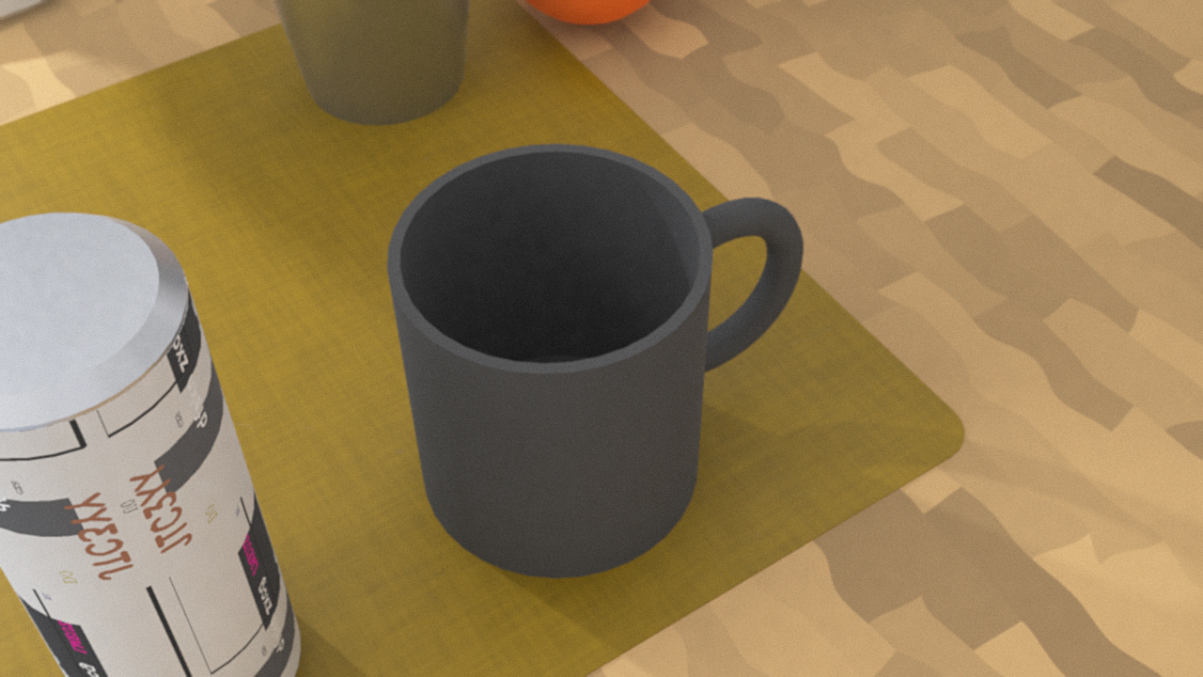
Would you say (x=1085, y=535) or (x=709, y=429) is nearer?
(x=1085, y=535)

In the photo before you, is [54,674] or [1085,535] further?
[1085,535]

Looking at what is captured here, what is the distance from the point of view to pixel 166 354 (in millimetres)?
252

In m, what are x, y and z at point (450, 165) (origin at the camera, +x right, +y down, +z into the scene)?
(-0.051, -0.058, 0.479)

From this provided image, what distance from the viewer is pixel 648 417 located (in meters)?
0.333

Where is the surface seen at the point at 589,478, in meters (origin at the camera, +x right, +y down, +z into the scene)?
(-0.003, 0.033, 0.340)

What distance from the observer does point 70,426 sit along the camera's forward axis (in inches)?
9.55

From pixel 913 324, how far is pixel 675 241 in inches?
4.22

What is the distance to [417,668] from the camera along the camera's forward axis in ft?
1.160

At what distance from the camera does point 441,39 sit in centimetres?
47.5

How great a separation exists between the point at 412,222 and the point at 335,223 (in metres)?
0.125

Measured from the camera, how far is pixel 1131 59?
1.693 ft

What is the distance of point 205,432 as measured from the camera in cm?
27.2

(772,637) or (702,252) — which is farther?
(772,637)

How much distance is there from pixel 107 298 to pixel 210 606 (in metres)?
0.077

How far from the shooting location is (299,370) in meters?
0.419

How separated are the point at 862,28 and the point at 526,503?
26.7 centimetres

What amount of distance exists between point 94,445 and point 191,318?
29 mm

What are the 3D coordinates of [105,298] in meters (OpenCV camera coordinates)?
(-0.089, -0.007, 0.254)

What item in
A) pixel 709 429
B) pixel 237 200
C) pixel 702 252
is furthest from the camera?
pixel 237 200

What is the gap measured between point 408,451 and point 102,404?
15.9 cm

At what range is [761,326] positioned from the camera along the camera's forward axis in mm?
393

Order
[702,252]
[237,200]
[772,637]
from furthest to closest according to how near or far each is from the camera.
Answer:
1. [237,200]
2. [772,637]
3. [702,252]
